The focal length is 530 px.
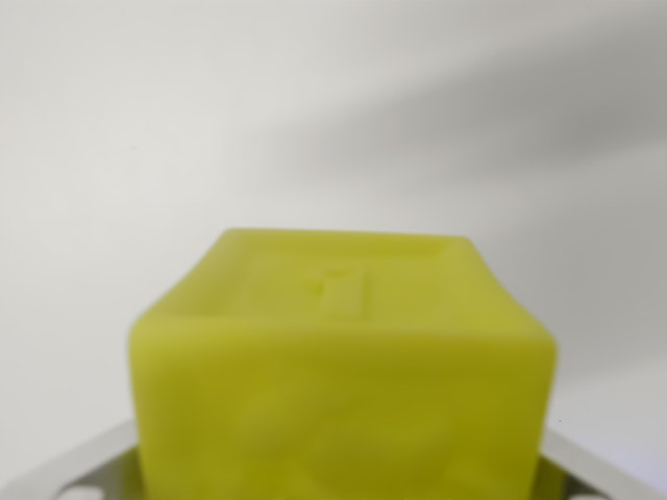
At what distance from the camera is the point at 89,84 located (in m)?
0.35

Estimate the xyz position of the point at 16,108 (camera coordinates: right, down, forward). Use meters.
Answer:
(-0.215, -0.094, 0.351)

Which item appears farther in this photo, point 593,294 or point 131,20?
point 593,294

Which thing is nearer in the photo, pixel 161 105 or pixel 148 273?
pixel 161 105

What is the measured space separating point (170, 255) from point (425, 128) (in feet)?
0.66

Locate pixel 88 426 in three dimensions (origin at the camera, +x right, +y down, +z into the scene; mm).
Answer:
(-200, 138, 420)

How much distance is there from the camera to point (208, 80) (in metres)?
0.34

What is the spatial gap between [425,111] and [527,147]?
0.239ft

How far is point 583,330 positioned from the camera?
0.39m

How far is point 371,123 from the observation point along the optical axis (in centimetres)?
35.1

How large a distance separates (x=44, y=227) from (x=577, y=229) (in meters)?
0.37

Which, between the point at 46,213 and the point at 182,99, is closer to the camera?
the point at 182,99

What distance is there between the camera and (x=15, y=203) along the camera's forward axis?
0.37 m

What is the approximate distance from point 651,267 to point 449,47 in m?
0.21

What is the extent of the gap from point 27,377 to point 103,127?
0.673ft

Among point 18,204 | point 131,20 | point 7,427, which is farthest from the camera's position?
point 7,427

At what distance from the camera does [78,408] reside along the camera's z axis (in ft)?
1.36

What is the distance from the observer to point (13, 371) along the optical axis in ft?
1.33

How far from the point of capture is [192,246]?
1.235 ft

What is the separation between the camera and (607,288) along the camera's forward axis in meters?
0.38

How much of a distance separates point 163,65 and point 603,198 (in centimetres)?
30.7

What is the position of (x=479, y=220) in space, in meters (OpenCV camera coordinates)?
(0.096, -0.022, 0.369)

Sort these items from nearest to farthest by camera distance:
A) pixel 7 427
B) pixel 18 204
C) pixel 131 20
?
pixel 131 20 → pixel 18 204 → pixel 7 427
